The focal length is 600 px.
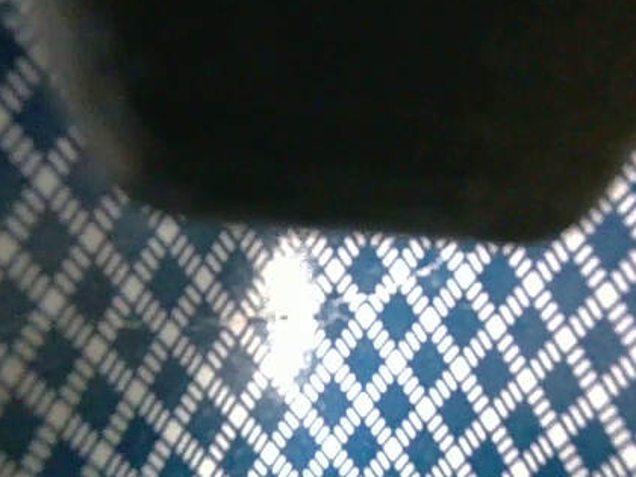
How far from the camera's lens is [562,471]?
34mm

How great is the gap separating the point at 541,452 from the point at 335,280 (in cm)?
1.6

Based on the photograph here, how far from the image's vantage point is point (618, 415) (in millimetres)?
31

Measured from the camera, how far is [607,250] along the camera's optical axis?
30 mm

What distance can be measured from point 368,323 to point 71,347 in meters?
0.018

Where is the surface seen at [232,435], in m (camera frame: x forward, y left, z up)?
(0.041, 0.006, -0.013)

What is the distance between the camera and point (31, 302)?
0.031 m

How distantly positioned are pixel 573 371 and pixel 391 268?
0.041ft

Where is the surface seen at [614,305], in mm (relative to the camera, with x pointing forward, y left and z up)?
(30, -16, -4)

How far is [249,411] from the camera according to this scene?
0.133 ft

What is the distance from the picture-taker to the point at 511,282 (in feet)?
0.113

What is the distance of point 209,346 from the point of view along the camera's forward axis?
38 mm

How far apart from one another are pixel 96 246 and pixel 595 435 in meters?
0.029

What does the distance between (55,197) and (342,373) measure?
0.070ft

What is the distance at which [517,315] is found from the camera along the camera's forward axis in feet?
0.112

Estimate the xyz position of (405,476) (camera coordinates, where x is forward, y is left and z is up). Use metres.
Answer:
(0.040, -0.006, -0.016)

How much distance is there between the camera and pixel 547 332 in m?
0.033
